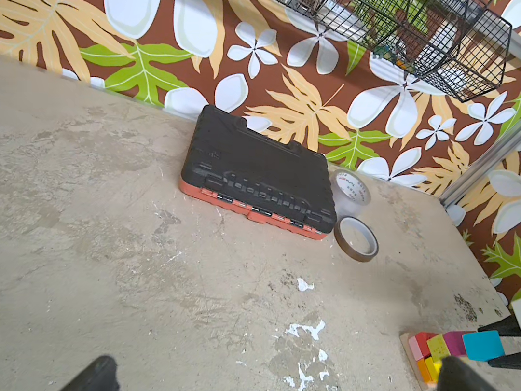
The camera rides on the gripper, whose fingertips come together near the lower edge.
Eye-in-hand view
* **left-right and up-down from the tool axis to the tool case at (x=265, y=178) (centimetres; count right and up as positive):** -1.4, -13.2
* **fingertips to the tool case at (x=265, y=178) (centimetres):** 44.3
